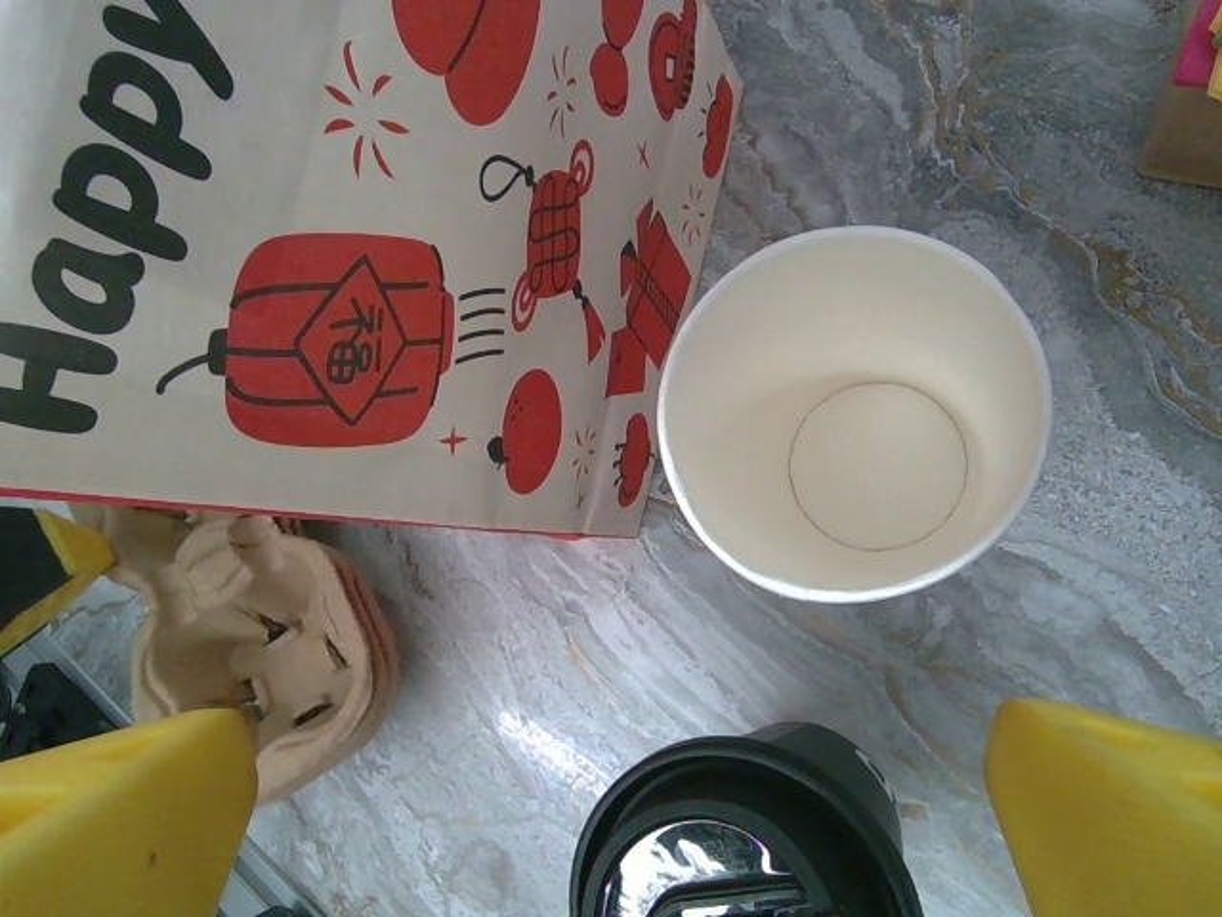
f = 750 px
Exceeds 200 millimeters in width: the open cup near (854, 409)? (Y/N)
N.

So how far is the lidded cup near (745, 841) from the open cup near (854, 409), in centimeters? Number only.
15.8

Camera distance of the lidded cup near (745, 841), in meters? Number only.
0.171

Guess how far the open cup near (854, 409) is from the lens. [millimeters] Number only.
273

